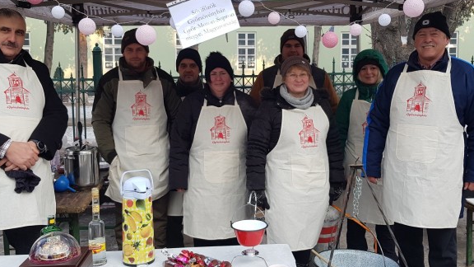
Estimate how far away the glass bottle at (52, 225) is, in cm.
202.6
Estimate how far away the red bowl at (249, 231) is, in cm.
197.8
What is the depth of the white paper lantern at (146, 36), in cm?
264.8
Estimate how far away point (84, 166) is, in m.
3.594
